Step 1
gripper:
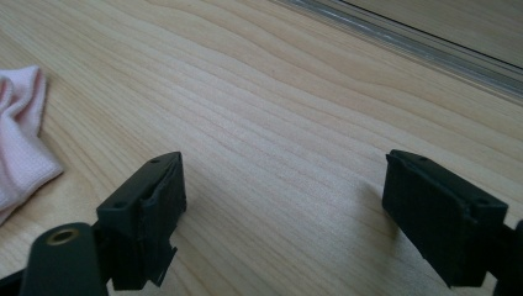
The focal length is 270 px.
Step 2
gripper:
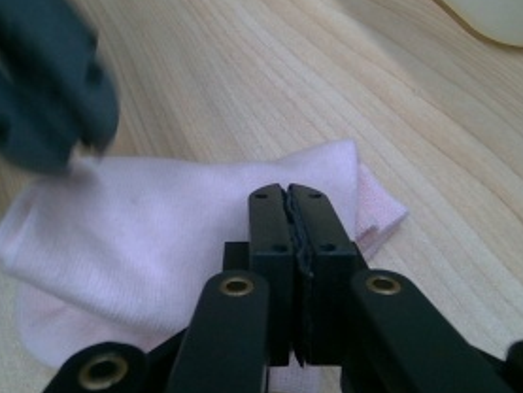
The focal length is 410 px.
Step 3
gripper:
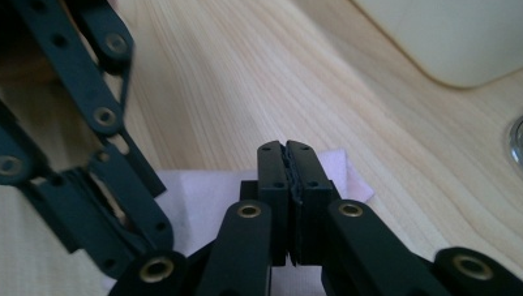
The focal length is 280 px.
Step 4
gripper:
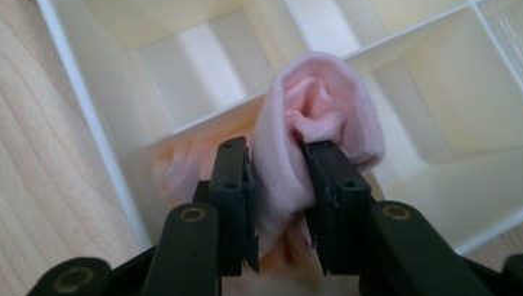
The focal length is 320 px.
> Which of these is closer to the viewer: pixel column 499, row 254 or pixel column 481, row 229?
Pixel column 481, row 229.
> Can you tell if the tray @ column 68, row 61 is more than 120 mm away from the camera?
Nope.
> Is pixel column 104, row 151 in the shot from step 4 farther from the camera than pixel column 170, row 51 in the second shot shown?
Nope.
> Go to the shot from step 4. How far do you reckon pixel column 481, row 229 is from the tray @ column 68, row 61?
About 104 mm.
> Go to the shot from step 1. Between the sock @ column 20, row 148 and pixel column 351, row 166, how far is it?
About 137 mm.
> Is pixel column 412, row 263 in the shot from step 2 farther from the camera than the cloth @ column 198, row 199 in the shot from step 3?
Yep.
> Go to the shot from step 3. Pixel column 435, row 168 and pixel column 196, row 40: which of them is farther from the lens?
Pixel column 196, row 40.
